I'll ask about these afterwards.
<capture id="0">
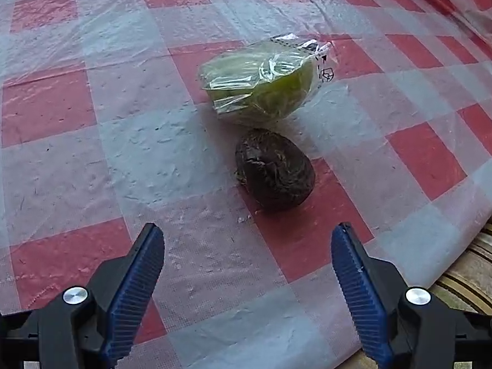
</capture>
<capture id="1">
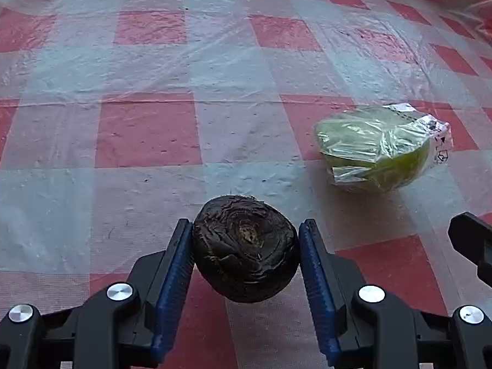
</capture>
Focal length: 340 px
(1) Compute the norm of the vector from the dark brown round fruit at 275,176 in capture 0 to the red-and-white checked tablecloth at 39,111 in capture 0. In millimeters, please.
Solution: ~134 mm
